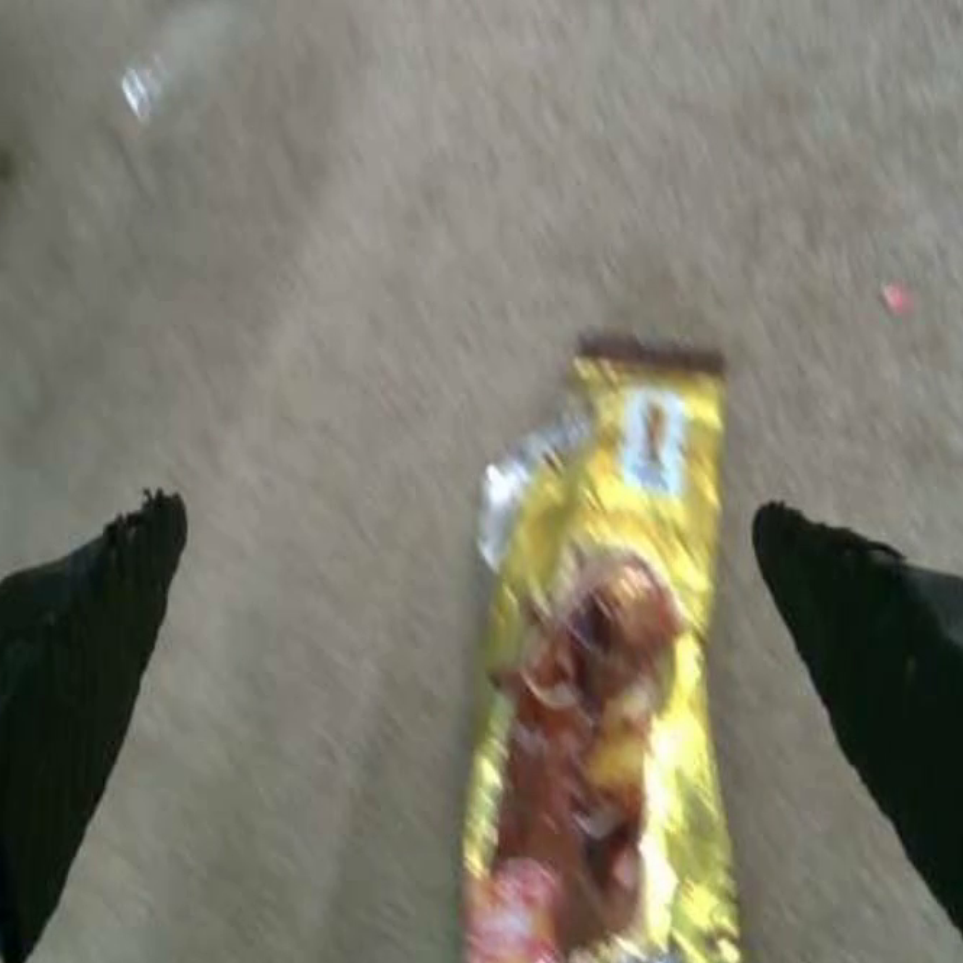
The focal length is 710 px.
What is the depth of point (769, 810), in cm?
20.8
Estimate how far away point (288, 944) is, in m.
0.214
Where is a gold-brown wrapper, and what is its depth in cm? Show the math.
Location: (597, 842)
Opposite edges: (482, 660), (703, 656)
Size in the image = sqrt((703 - 482)^2 + (660 - 656)^2) = 221 px
Real size: about 6.6 cm
Depth = focal length * real size / size in the image = 710 * 6.6 / 221 = 21.2 cm
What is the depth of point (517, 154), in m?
0.296
